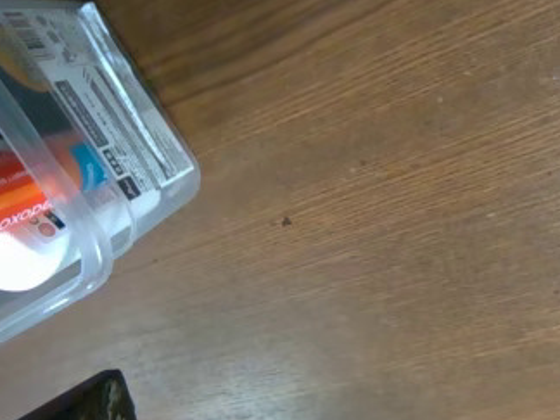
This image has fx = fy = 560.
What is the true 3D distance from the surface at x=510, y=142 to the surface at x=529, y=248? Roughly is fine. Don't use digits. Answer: Fifty-four millimetres
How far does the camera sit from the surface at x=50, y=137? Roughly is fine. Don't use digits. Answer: Two hundred twenty-nine millimetres
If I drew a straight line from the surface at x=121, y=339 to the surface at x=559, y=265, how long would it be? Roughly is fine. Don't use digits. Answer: Two hundred sixty-nine millimetres
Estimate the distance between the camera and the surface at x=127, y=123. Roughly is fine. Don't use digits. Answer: Two hundred seventy-two millimetres
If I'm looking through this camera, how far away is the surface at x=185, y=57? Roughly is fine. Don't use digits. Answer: Two hundred ninety millimetres
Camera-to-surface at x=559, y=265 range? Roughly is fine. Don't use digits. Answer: Two hundred fifty-two millimetres
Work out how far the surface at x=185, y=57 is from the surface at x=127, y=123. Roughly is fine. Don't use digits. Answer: Forty-six millimetres
